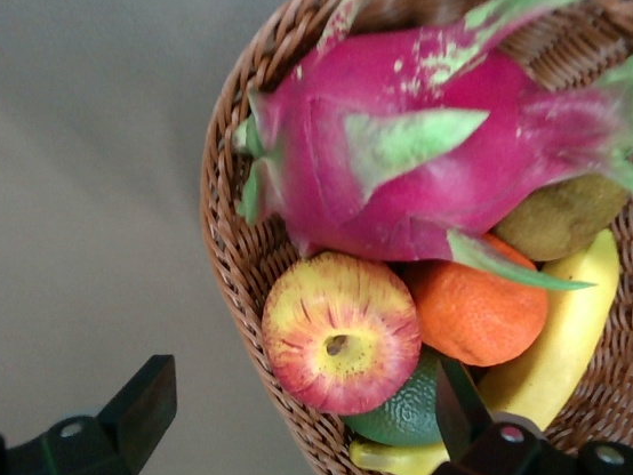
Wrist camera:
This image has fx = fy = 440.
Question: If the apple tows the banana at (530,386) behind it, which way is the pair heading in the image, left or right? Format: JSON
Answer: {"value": "left"}

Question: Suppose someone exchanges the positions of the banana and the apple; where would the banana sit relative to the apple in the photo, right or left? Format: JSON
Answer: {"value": "left"}

